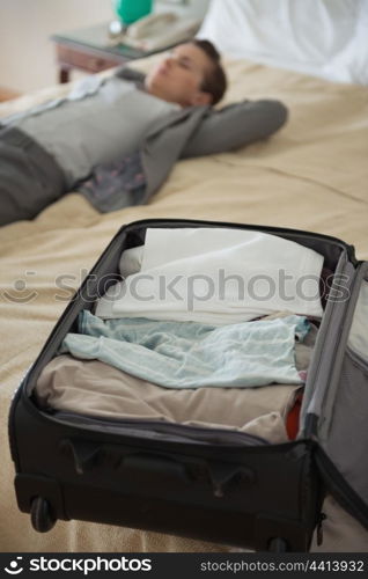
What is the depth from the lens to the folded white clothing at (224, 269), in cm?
109.9
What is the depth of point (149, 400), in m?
0.873
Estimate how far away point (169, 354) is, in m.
0.959
